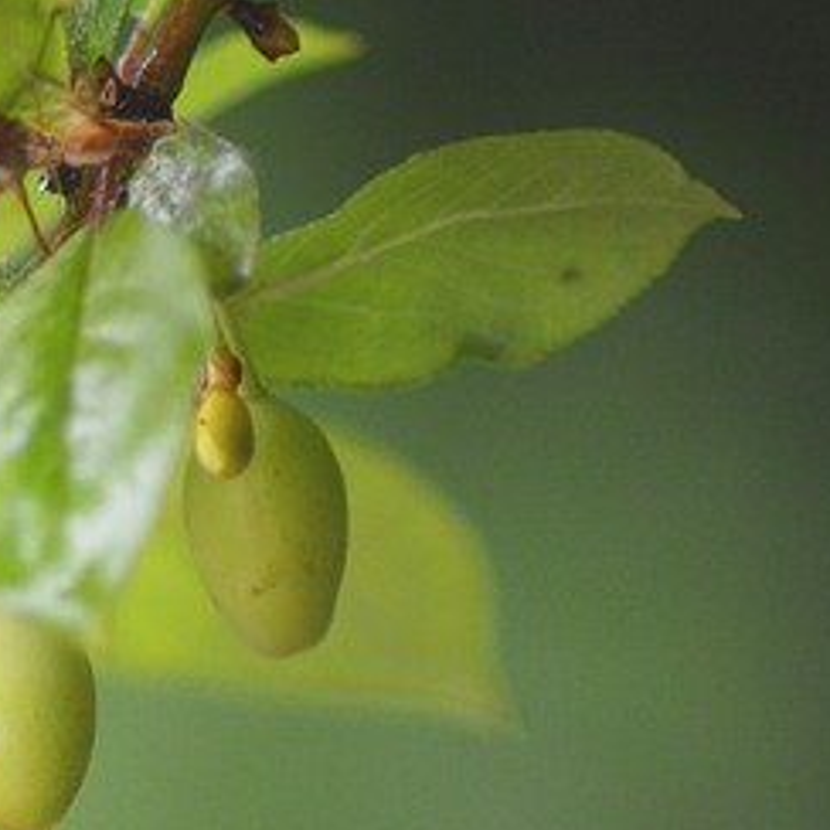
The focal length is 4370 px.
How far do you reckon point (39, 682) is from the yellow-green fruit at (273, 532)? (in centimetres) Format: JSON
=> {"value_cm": 2.2}
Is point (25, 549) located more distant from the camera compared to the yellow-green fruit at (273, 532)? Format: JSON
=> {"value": false}
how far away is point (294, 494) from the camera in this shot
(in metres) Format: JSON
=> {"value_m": 0.338}
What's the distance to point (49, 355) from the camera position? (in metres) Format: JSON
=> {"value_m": 0.276}
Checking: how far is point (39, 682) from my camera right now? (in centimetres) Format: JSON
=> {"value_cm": 33.5}
